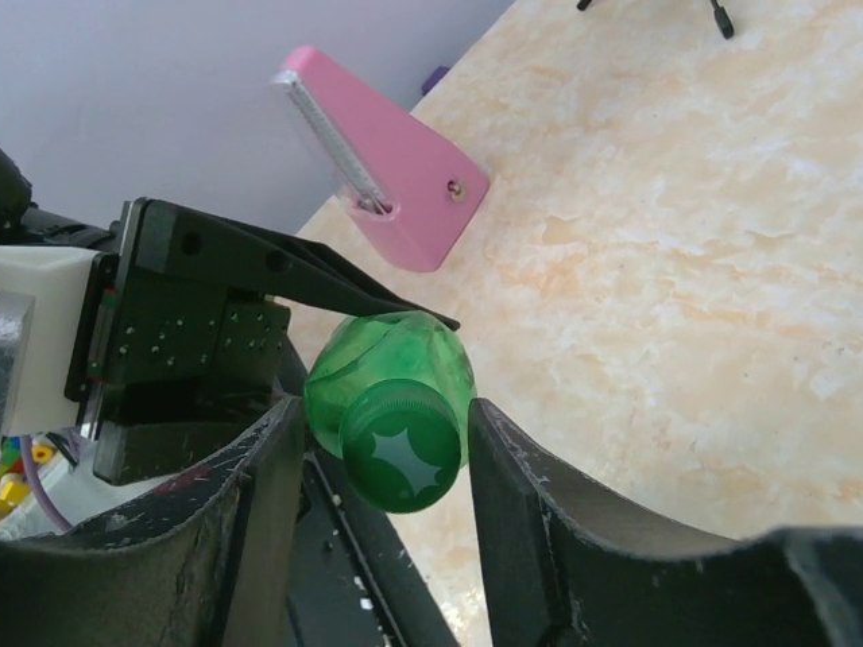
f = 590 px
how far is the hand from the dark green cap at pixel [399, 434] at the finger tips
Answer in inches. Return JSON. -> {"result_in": 0.4}
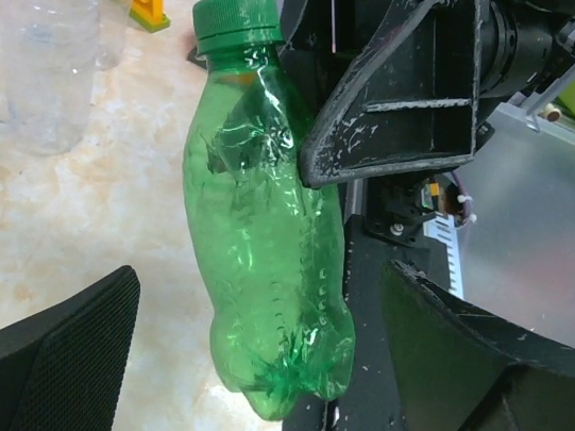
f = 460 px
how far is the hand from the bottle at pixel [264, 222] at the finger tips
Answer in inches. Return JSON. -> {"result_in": 0.7}
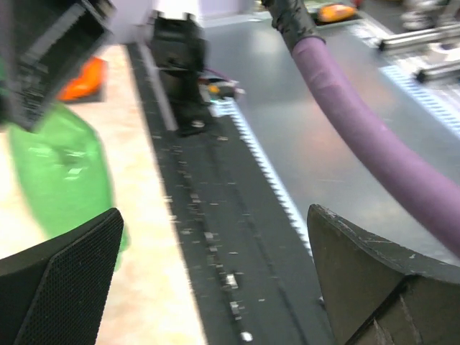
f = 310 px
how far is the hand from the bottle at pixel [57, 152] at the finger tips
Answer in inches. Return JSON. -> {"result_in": 4.3}
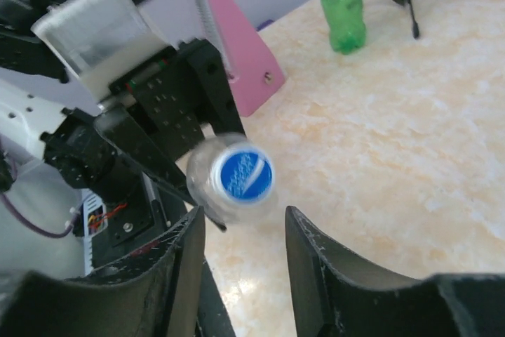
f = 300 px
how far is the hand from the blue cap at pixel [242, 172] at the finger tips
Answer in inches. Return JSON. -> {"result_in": 0.8}
